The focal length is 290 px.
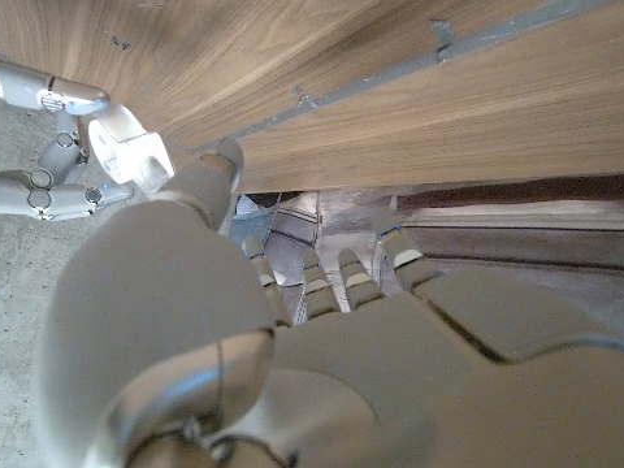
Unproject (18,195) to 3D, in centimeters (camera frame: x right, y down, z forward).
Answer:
(-21.2, -2.6, 18.2)

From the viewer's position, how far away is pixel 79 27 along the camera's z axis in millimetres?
327

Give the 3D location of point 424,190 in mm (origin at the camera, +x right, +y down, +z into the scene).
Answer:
(198, -72, 561)

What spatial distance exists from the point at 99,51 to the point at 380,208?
530 millimetres

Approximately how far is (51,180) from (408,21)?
0.308 m

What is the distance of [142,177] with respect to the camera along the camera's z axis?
19.3 cm

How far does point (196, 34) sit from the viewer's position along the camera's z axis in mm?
307

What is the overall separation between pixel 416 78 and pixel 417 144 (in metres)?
0.131

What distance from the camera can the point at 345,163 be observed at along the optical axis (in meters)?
0.541

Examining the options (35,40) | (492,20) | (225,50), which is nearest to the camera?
(492,20)

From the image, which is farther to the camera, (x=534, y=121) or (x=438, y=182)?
(x=438, y=182)

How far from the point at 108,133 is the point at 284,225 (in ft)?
1.995

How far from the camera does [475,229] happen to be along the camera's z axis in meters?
0.475

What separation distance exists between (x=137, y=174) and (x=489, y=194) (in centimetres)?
48.8

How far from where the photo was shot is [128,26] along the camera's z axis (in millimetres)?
312

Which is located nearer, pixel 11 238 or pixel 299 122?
pixel 299 122

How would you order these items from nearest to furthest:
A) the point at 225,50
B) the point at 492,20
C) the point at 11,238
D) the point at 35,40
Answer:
the point at 492,20 → the point at 225,50 → the point at 35,40 → the point at 11,238

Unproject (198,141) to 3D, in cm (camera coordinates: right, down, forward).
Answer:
(-24.4, -18.3, 59.3)

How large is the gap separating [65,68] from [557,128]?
26.52 inches

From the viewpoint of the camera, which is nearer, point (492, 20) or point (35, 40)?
point (492, 20)

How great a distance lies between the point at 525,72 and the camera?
0.939ft

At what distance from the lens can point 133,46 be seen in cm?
34.3

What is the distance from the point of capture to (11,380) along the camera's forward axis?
1.937ft
